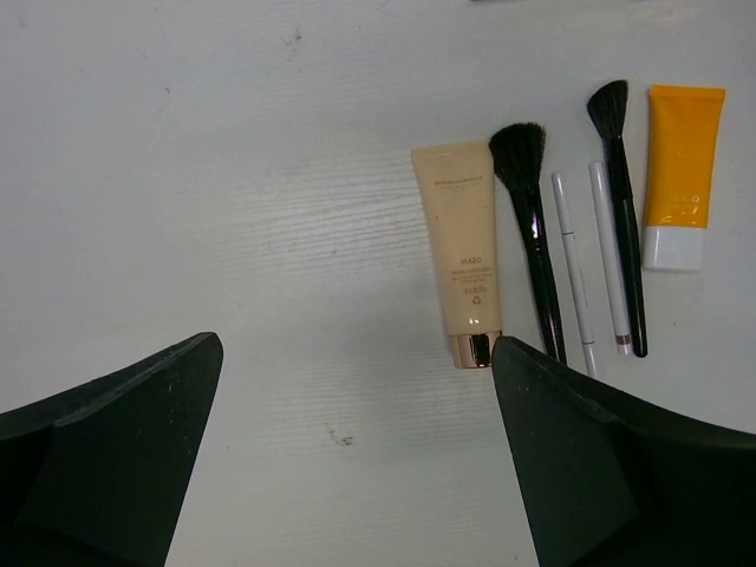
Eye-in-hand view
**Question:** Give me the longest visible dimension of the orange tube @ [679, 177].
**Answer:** 11.5 cm.

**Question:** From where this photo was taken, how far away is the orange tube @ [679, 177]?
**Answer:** 28.1 cm.

